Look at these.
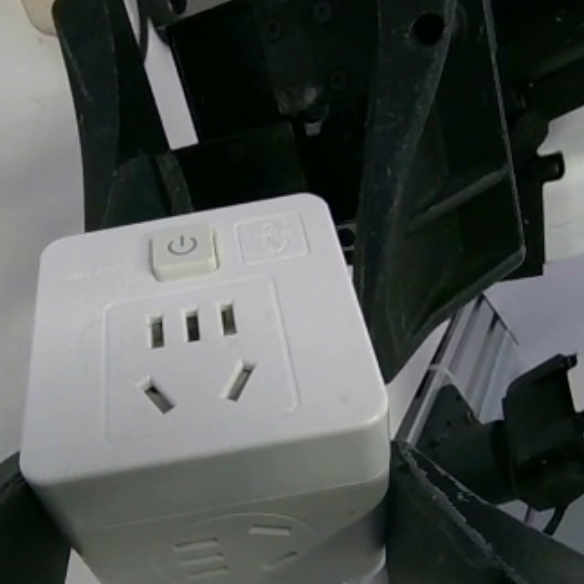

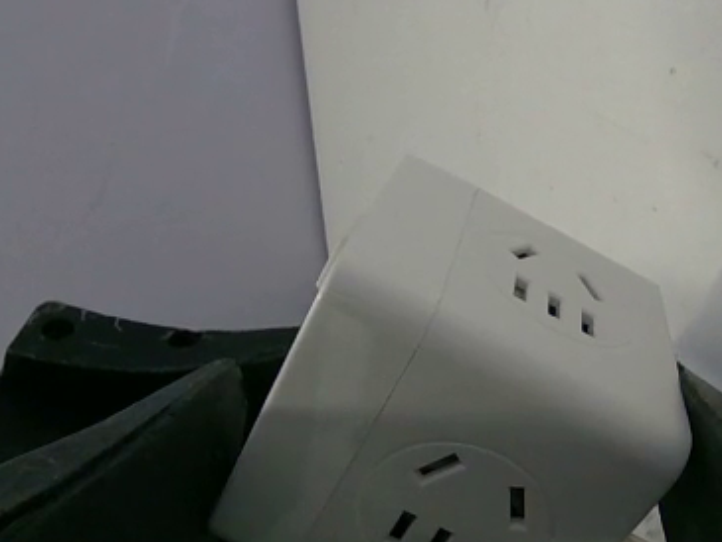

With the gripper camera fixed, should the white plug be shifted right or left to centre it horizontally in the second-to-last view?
Right
